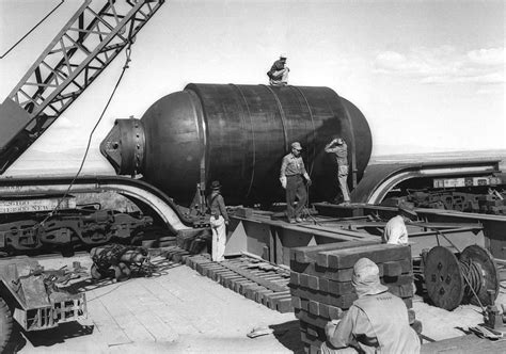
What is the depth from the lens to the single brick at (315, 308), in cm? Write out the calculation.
Edge pixels: (314, 301), (314, 315)
Actual span parallel to the image plane ≈ 14.1 cm
Span in pixels = 315 - 301 = 14 px
Focal length ≈ 510 px
Distance from the camera = focal length * actual span / span in pixels = 510 * 14.1 / 14 = 513.6 cm
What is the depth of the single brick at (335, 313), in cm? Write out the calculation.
Edge pixels: (328, 312), (343, 312)
Actual span parallel to the image plane ≈ 14.5 cm
Span in pixels = 343 - 328 = 15 px
Distance from the camera = focal length * actual span / span in pixels = 510 * 14.5 / 15 = 493.0 cm
